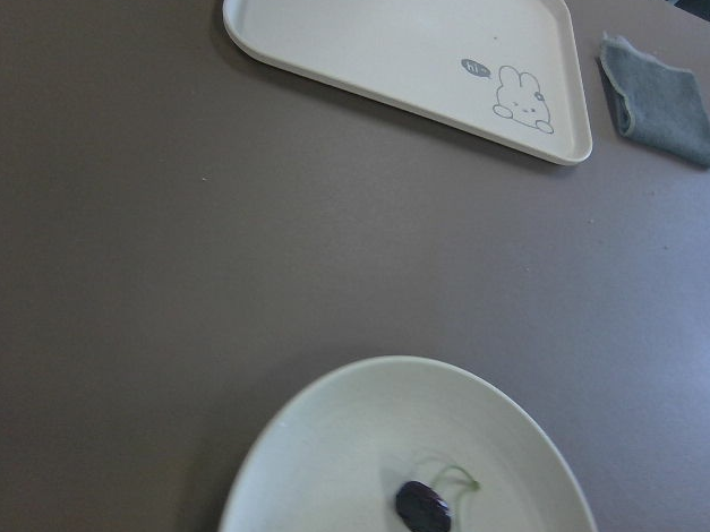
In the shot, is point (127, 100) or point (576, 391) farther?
point (576, 391)

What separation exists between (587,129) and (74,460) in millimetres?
427

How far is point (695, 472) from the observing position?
1.117ft

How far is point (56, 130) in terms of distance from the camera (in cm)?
29.6

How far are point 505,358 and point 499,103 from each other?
0.692ft

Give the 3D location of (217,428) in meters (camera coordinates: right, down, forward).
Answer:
(-0.067, 0.079, 0.257)

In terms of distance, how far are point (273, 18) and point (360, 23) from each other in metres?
0.069

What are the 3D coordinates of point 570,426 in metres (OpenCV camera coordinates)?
(0.140, 0.104, 0.341)

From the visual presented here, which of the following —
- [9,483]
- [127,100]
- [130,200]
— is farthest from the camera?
[127,100]

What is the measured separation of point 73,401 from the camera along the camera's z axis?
0.792 feet

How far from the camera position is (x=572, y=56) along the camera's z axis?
0.474 m

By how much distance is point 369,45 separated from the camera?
415 mm

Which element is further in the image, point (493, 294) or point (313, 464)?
point (493, 294)

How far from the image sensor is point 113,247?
0.910ft

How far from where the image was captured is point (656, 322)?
0.377 m

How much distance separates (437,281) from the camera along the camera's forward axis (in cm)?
35.9

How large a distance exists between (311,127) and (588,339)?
0.792ft

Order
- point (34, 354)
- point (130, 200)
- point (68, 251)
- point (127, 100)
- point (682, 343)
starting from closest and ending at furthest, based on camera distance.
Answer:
point (34, 354) < point (68, 251) < point (130, 200) < point (127, 100) < point (682, 343)

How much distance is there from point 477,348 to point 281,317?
0.135m

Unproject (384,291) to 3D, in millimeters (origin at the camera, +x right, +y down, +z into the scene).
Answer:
(19, 16, 340)

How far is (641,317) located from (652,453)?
9.3 centimetres

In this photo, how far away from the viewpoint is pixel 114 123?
1.013ft

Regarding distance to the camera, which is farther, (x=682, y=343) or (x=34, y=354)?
(x=682, y=343)
